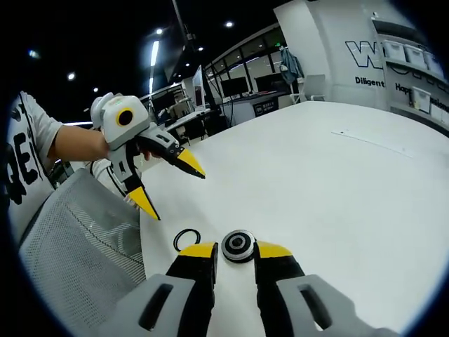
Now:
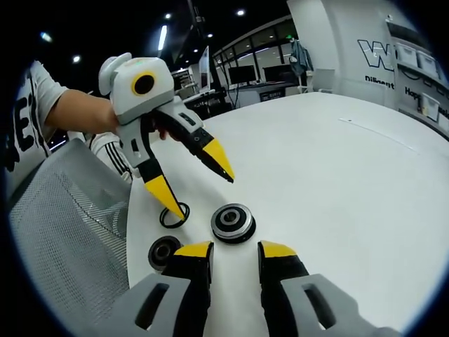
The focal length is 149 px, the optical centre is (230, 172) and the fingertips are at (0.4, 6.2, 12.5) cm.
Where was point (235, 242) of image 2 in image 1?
[241, 262]
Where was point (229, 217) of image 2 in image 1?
[236, 243]
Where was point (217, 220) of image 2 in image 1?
[226, 245]
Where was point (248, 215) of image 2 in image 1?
[252, 239]
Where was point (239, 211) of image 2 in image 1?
[244, 237]
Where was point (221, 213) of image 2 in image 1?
[229, 238]
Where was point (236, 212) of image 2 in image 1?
[242, 238]
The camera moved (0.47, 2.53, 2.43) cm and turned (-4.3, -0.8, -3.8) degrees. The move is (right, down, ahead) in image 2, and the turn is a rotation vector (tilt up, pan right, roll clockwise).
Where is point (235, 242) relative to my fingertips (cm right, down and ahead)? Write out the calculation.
Same point in image 1: (241, 262)
Lens distortion: too large to triangulate
Depth by eye ≈ 13.3 cm
Right of the camera ≈ 0.4 cm
Down from the camera ≈ 6.8 cm
Offset = (right, down, depth) - fingertips = (0.4, 6.8, 13.3) - (0.4, 6.2, 12.5) = (0.0, 0.6, 0.8) cm
Between the fingers? maybe
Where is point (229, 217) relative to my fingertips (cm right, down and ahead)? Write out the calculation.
Same point in image 1: (236, 243)
Lens distortion: too large to triangulate
Depth by eye ≈ 14.3 cm
Right of the camera ≈ -0.2 cm
Down from the camera ≈ 4.5 cm
Offset = (right, down, depth) - fingertips = (-0.2, 4.5, 14.3) - (0.4, 6.2, 12.5) = (-0.6, -1.7, 1.8) cm
Between the fingers? no
